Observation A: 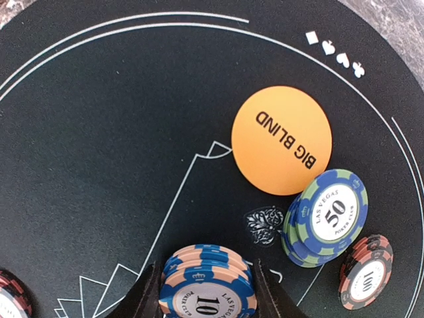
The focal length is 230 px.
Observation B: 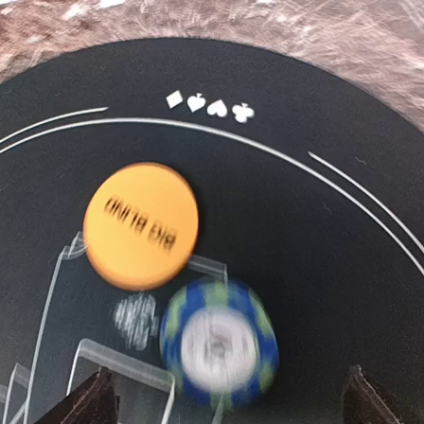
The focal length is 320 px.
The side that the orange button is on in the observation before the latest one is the right.
